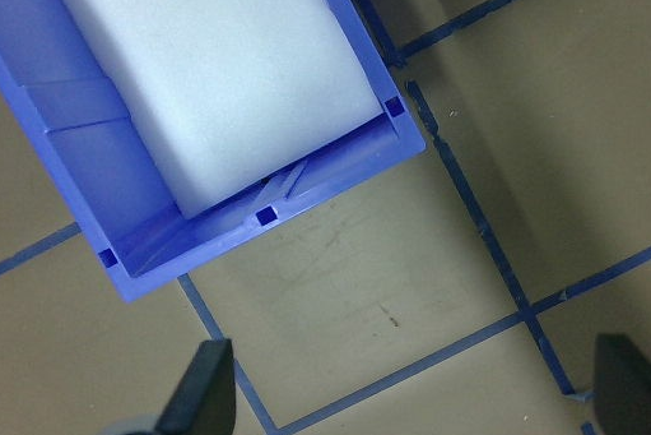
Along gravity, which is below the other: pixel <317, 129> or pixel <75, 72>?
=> pixel <317, 129>
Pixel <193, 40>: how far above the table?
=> approximately 3.2 centimeters
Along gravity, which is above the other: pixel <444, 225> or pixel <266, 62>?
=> pixel <266, 62>
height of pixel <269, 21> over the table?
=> approximately 3.1 centimeters
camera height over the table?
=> approximately 47.1 centimeters
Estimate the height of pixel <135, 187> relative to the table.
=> approximately 7.7 centimeters
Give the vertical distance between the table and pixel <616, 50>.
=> approximately 0.0 centimeters
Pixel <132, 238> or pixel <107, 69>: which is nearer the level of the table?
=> pixel <107, 69>
